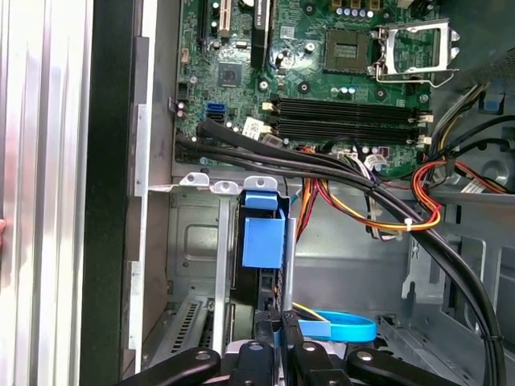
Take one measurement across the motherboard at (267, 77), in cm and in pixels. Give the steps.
Real size ≈ 24.3 cm
Endpoints: (179, 71), (430, 89)
Apparent size = √((430 - 179)² + (89 - 71)²) = 252 px
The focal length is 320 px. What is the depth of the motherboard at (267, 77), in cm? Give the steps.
Depth = focal length × real size / apparent size = 320 × 24.3 / 252 = 30.9 cm
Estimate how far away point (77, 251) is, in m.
0.320
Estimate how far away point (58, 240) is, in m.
0.319
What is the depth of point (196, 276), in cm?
32.0
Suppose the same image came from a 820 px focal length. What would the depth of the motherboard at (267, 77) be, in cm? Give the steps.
Depth = focal length × real size / apparent size = 820 × 24.3 / 252 = 79.1 cm
